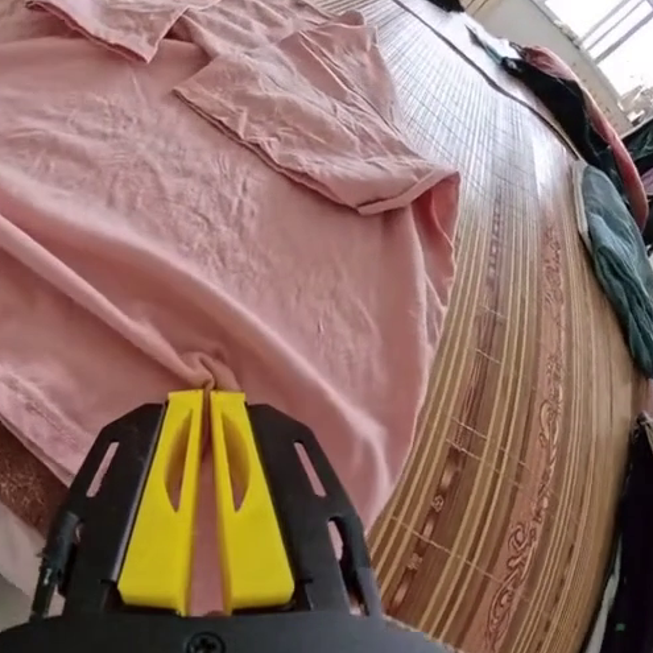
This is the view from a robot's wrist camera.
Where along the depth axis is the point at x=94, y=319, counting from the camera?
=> About 16 cm from the camera.
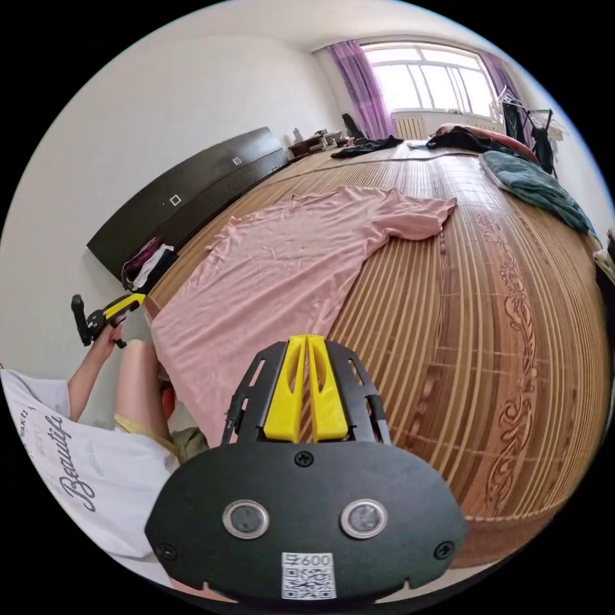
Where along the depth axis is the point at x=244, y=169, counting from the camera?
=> About 148 cm from the camera.
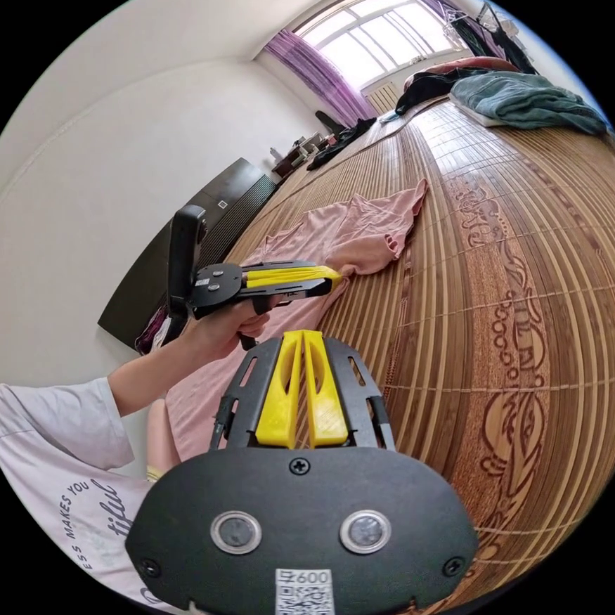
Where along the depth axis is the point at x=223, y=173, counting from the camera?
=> About 182 cm from the camera.
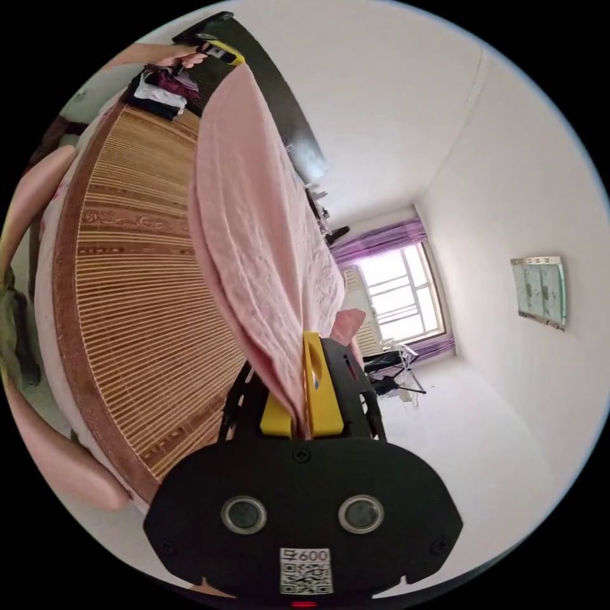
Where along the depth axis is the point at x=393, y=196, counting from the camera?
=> About 324 cm from the camera.
